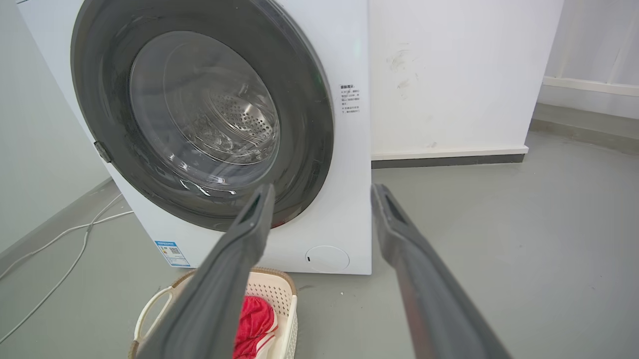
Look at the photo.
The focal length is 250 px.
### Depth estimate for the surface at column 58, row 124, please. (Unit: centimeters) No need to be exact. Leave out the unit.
107

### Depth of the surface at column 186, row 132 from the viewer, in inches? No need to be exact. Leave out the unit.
22

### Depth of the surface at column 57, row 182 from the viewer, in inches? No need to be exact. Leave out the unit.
42

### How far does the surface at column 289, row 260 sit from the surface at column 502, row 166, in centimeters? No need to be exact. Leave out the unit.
99

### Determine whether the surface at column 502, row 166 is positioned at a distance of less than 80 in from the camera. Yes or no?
yes

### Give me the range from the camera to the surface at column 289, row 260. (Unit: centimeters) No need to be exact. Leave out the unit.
67

